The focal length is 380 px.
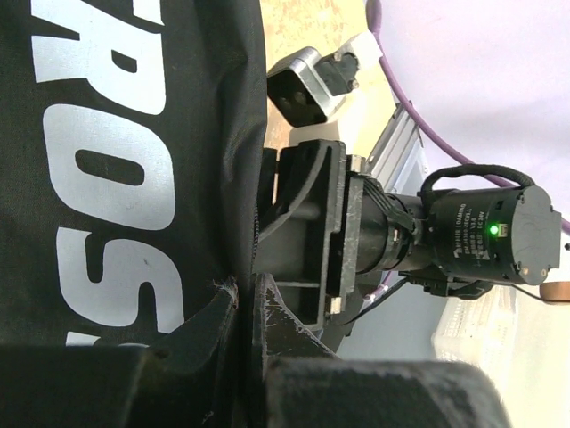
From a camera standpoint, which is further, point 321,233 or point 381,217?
point 381,217

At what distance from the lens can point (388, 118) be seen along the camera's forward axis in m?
0.64

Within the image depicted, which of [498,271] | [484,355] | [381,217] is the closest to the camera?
[498,271]

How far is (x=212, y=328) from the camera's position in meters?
0.09

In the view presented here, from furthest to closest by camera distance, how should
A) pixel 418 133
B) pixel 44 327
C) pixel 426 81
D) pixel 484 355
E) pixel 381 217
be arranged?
pixel 484 355
pixel 418 133
pixel 426 81
pixel 381 217
pixel 44 327

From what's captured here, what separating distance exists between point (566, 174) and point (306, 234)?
643 millimetres

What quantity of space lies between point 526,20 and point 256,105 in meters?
0.54

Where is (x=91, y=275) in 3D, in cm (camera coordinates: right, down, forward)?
(-9.3, 3.0, 18.1)

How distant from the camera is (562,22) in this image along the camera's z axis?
51.2 centimetres

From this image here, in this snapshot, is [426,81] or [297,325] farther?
[426,81]

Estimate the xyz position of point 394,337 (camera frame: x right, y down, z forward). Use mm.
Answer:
(191, 215, 669)

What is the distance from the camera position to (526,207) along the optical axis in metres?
0.21

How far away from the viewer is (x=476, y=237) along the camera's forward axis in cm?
21.5

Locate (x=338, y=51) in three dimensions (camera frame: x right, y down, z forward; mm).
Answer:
(32, -97, 229)

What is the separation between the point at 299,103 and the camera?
0.752 ft

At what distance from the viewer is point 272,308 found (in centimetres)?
10.6

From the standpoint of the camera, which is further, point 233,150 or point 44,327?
point 44,327

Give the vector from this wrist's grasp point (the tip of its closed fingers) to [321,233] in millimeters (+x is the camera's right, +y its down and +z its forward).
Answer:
(31, -16, 54)

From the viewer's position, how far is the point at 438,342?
828 millimetres

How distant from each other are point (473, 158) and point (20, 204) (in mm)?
718

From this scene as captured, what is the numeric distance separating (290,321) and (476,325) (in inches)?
35.72

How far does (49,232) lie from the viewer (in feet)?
0.59

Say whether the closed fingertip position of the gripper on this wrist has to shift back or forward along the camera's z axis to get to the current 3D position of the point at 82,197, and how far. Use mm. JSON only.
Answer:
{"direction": "forward", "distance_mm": 32}

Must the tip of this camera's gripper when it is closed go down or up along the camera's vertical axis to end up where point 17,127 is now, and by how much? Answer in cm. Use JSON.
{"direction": "up", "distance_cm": 6.7}

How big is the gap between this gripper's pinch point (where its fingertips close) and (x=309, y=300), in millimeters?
65

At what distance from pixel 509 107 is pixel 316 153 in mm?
558
